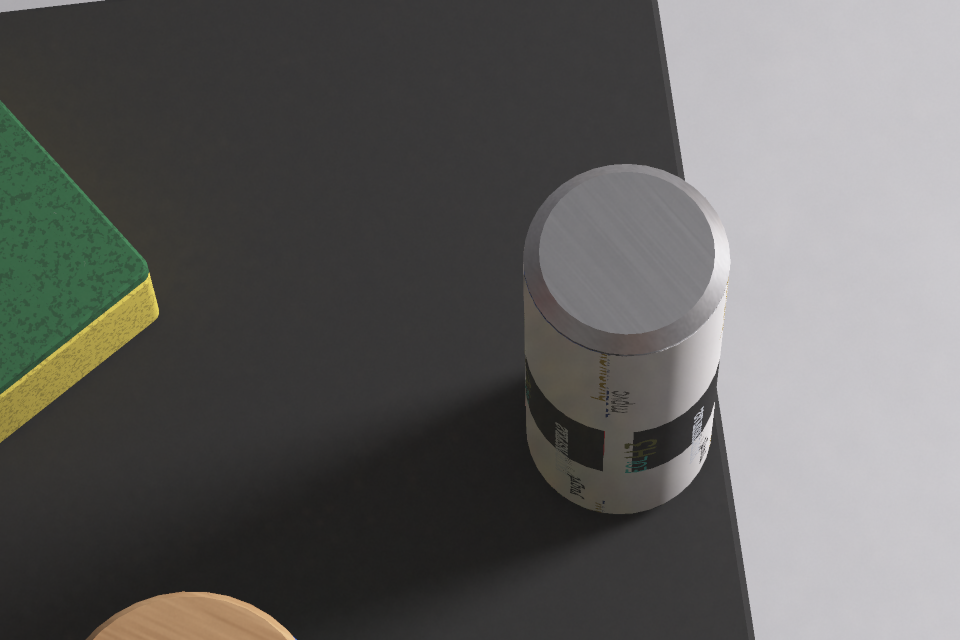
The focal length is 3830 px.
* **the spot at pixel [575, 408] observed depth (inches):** 40.1
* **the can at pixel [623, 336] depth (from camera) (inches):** 38.2
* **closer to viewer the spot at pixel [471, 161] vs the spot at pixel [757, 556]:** spot at pixel [471, 161]
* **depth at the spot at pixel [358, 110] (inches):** 45.0
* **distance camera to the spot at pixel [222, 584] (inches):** 42.8
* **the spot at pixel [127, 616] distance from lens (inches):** 38.5
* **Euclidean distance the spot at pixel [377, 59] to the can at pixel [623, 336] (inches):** 8.1
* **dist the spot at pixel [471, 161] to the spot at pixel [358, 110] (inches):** 1.5
